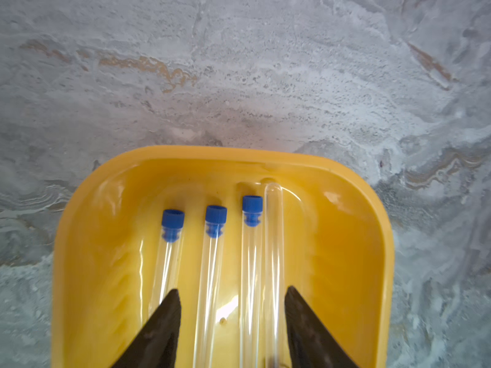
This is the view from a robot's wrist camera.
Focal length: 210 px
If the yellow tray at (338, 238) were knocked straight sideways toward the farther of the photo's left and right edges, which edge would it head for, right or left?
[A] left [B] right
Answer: [A] left
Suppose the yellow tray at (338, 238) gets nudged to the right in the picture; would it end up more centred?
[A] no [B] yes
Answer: [A] no
